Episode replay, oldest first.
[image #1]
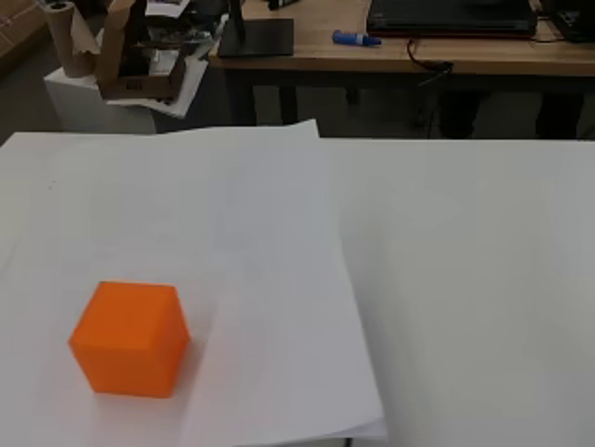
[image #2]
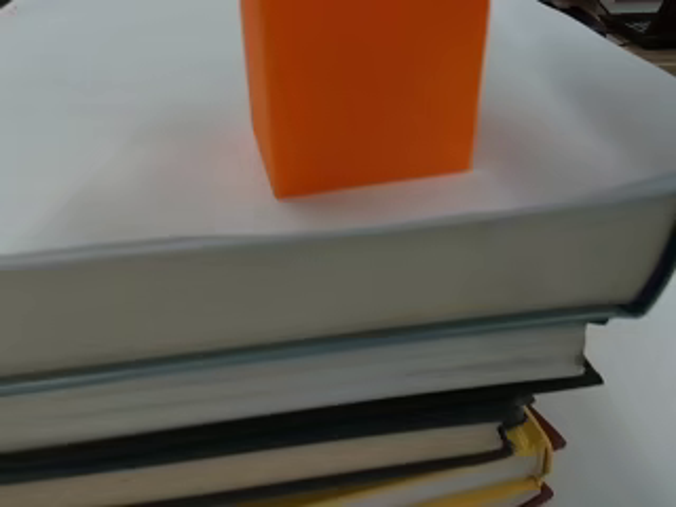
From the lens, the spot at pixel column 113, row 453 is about fifteen centimetres away.
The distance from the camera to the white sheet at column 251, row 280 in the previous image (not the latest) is thirty-five centimetres.
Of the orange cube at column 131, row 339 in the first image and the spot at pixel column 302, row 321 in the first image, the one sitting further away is the spot at pixel column 302, row 321 in the first image.
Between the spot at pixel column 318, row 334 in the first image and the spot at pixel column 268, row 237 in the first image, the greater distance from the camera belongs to the spot at pixel column 268, row 237 in the first image.
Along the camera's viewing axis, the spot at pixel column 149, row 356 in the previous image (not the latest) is twenty-seven centimetres out.
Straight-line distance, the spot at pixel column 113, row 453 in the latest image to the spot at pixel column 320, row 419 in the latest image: five centimetres.
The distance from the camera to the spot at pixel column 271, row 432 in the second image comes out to sixteen centimetres.
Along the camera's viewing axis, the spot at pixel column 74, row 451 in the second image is fifteen centimetres out.
